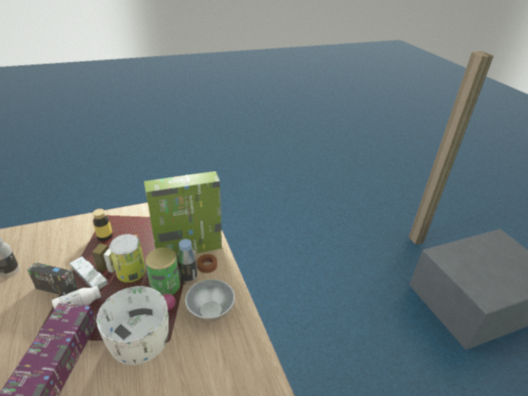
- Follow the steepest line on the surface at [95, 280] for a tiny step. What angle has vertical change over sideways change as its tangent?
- 1°.
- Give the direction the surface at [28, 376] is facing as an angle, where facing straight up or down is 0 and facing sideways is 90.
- 0°.
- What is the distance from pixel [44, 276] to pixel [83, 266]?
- 106 millimetres.
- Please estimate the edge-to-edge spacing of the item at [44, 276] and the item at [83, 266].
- 25 millimetres.
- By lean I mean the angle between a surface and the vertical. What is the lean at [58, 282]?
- 0°.
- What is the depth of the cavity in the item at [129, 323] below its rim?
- 92 millimetres.
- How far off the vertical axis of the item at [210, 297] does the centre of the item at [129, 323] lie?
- 177 millimetres.
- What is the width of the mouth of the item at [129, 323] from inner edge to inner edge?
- 142 millimetres.
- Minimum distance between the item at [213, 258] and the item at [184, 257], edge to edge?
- 16 millimetres.
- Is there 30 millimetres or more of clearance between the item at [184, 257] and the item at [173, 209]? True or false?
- True.
